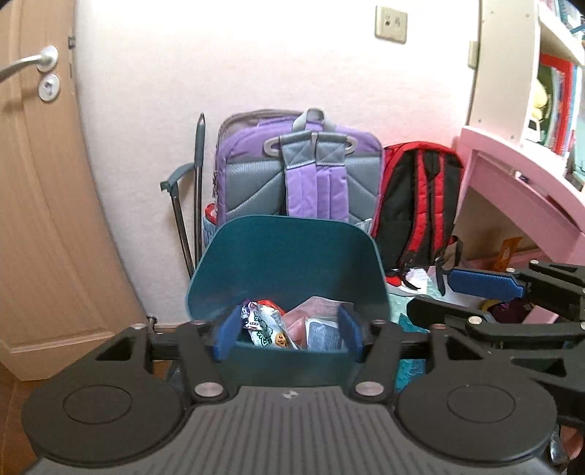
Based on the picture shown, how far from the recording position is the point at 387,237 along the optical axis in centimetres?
66.4

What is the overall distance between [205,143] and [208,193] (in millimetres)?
118

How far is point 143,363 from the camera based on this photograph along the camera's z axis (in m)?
0.07

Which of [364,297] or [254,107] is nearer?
[364,297]

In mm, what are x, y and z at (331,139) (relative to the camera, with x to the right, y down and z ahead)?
(67, -165, 406)

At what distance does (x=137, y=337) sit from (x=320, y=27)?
0.63 metres

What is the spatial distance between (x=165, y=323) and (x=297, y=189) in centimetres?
76.6

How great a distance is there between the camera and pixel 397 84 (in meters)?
0.55

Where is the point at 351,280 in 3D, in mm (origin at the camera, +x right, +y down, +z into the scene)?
(100, 57, 430)

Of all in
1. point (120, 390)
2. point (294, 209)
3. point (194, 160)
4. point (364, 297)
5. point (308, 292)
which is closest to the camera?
point (120, 390)

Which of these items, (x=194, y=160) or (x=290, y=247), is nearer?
(x=290, y=247)

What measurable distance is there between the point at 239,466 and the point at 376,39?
70.3 cm

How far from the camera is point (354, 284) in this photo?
16.52 inches

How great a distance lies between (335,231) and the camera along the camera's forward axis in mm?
421

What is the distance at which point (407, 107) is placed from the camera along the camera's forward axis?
58.6 centimetres

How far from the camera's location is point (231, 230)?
40.5cm

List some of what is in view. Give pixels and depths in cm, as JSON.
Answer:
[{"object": "teal trash bin", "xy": [289, 255], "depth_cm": 45.8}, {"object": "pink desk", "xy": [519, 190], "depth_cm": 47.4}, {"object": "blue-grey packet", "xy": [323, 334], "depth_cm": 40.3}]

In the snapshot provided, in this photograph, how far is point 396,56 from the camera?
1.647ft
